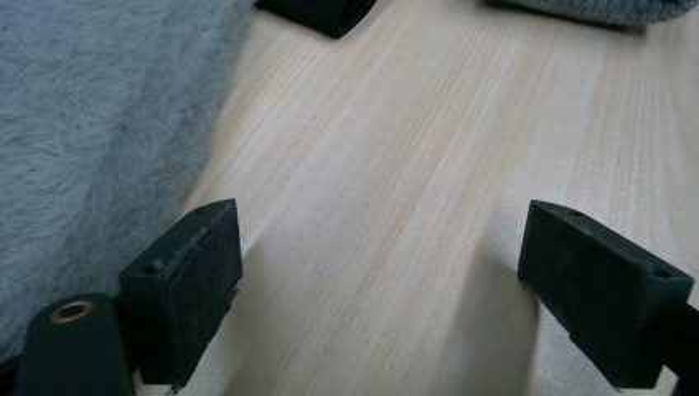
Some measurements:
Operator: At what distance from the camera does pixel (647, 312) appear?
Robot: 5.8 centimetres
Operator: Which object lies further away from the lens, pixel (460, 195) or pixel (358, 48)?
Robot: pixel (358, 48)
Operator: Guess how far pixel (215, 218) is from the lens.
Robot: 7.8 centimetres
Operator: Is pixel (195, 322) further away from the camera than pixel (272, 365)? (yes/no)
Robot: no
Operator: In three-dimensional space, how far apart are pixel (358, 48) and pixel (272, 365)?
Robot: 12.1 centimetres
